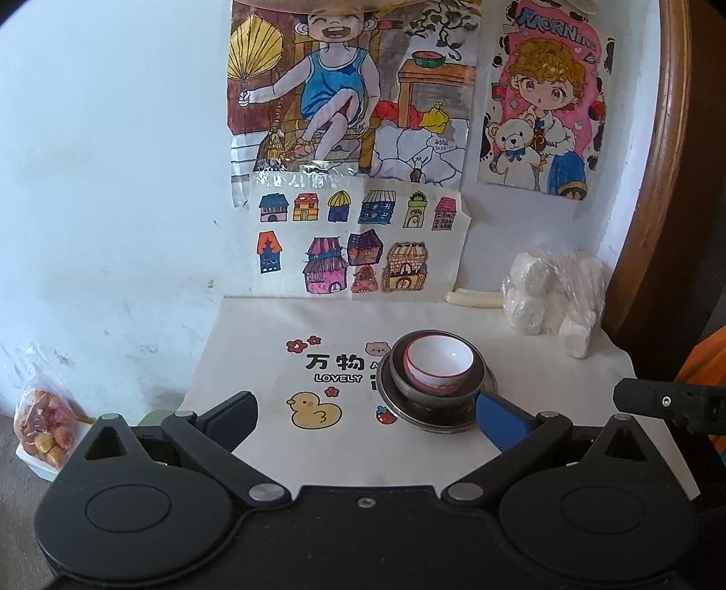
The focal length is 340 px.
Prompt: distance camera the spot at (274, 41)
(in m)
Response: Somewhere near 0.370m.

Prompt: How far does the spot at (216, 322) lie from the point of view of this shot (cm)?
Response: Its depth is about 56.2cm.

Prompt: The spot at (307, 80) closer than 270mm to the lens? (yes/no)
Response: No

